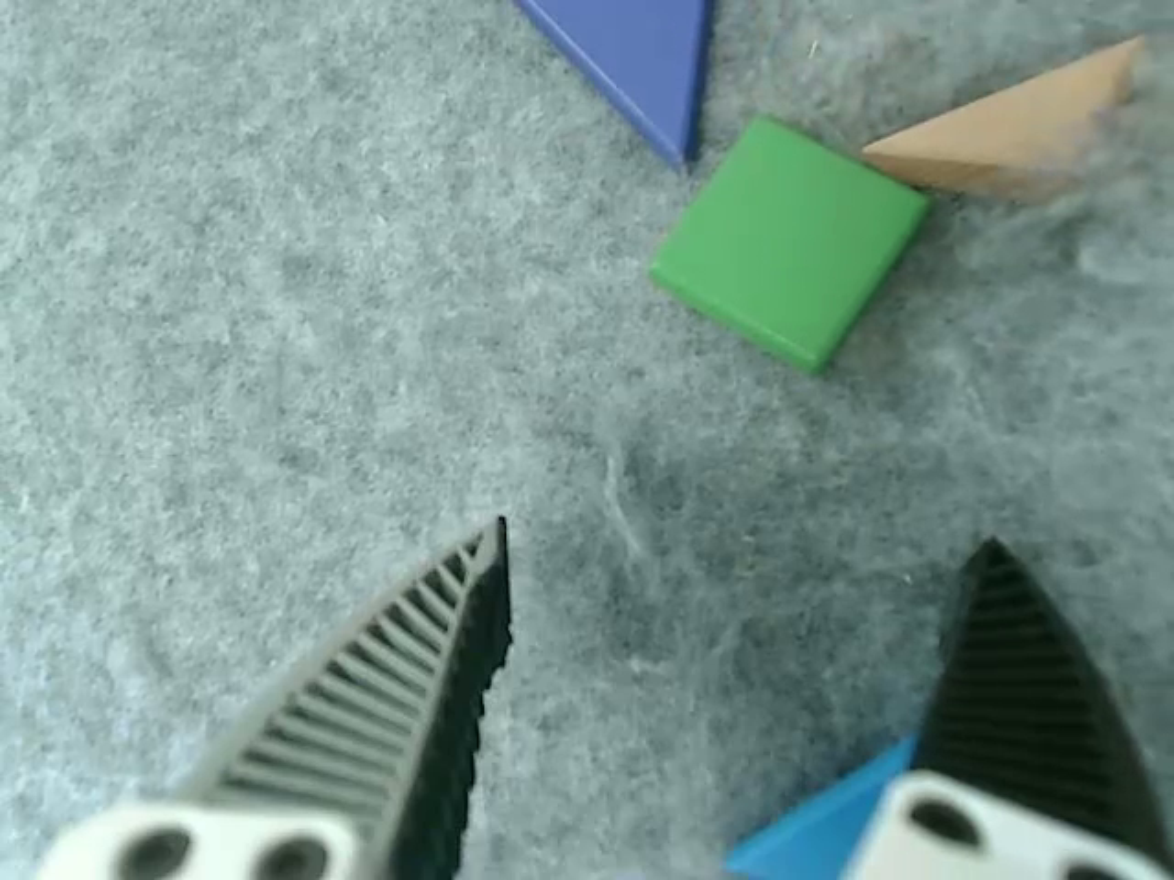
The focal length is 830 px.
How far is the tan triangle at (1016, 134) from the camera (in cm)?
13.9
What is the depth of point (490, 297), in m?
0.166
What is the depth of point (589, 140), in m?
0.167
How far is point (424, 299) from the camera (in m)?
0.170
